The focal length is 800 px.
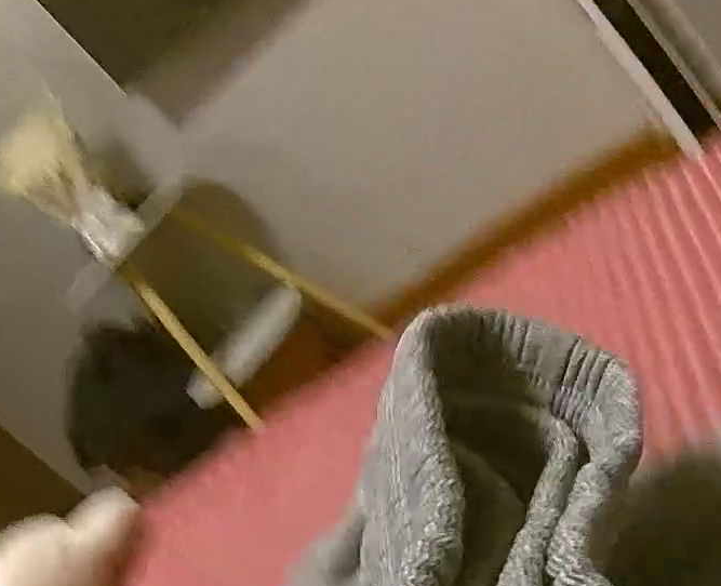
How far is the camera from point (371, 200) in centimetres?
219.7

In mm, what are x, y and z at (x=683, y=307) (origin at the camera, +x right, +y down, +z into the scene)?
(171, 4, 407)

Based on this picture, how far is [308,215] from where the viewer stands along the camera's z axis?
2.27 meters

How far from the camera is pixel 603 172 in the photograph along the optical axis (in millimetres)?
1964

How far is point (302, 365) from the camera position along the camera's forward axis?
2295mm

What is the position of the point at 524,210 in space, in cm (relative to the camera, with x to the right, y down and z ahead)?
(42.3, -22.3, 208.8)

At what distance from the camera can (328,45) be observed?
78.94 inches

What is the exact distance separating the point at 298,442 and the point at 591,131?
58.67 inches

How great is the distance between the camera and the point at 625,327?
1.443ft

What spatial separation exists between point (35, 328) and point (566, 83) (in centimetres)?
194.7

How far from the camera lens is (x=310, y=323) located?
233.1cm

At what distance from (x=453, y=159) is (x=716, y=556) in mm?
1904

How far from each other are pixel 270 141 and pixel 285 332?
1.737 feet

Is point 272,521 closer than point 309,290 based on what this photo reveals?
Yes

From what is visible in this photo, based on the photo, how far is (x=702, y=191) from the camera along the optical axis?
1.614 ft

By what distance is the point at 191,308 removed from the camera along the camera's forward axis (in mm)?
2467

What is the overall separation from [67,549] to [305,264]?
166.3 cm

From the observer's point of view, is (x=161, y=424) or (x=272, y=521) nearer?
(x=272, y=521)

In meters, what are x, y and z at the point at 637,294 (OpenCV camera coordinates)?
(0.161, -0.002, 0.457)

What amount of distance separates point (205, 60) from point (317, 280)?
717mm
